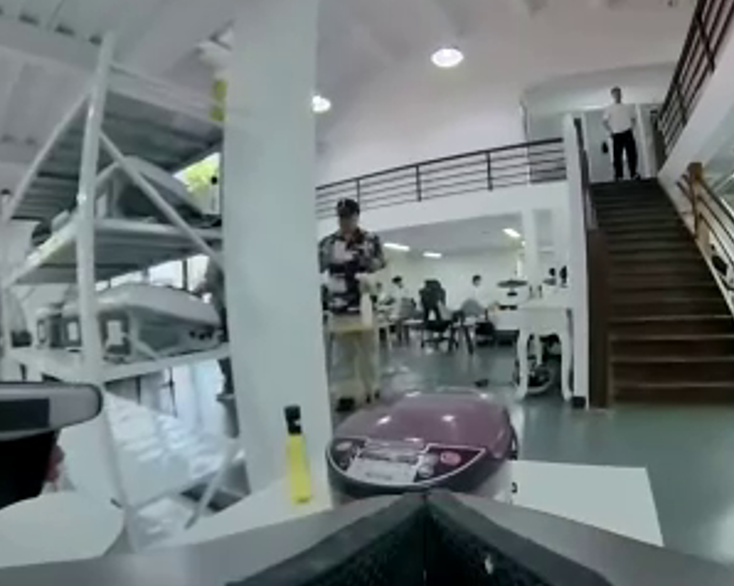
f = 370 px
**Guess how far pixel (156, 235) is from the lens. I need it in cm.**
Somewhere near 116.7 cm.

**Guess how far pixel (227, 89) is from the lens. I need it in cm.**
Somewhere near 126.7 cm.

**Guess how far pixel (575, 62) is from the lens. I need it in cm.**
Somewhere near 572.6 cm.

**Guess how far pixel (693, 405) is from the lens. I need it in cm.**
Somewhere near 196.6 cm.

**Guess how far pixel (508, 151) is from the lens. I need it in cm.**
Somewhere near 663.3 cm.

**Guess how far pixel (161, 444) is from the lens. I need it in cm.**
Somewhere near 143.8 cm.

